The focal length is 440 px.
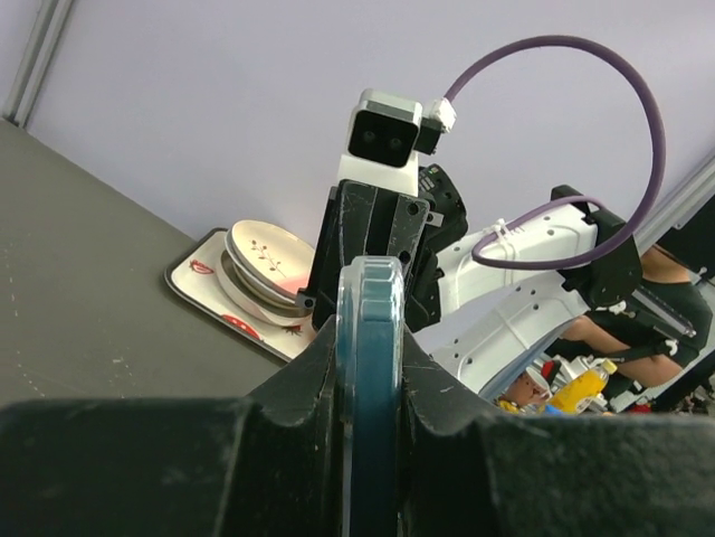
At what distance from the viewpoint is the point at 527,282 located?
1.688ft

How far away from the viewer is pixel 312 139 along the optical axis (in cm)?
76.2

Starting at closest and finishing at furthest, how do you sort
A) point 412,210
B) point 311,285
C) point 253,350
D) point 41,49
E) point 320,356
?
1. point 320,356
2. point 412,210
3. point 311,285
4. point 253,350
5. point 41,49

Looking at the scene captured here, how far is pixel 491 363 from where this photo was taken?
52.3 centimetres

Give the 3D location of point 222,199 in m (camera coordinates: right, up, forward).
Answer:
(-0.259, 0.128, 0.805)

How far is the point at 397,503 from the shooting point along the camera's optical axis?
0.083 meters

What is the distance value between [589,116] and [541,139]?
0.283 feet

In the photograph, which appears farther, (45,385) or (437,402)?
(45,385)

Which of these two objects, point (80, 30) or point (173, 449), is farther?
point (80, 30)

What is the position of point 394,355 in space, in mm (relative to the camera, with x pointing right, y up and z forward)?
(6, -17, 85)

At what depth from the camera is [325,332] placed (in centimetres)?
12.2

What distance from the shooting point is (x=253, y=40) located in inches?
27.67

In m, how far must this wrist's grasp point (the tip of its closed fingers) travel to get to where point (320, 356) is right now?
0.047

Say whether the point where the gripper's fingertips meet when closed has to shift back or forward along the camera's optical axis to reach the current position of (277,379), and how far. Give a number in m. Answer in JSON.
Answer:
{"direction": "back", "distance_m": 0.059}

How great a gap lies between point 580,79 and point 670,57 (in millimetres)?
142

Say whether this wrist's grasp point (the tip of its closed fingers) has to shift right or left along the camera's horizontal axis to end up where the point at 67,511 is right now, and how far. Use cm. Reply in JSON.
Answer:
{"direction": "left", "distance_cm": 2.2}

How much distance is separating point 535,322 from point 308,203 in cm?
46.5

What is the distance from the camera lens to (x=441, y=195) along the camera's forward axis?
0.364 meters

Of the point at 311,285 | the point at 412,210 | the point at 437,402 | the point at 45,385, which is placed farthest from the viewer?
the point at 45,385

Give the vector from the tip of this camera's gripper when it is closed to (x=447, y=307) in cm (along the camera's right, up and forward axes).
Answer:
(8.2, -1.8, 28.0)

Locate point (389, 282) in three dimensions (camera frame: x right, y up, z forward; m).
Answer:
(0.005, -0.003, 0.091)

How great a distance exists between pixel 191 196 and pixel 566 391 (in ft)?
3.091

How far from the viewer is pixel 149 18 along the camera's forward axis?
692 millimetres

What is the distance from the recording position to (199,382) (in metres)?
0.513

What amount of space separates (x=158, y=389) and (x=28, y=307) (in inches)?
6.19
